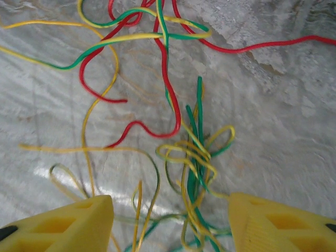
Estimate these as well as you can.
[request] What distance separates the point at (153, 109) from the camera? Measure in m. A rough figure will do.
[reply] Approximately 0.16 m.
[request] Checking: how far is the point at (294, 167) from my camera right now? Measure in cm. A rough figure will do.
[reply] It's about 16 cm away.
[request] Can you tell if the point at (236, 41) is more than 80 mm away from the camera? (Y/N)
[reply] Y
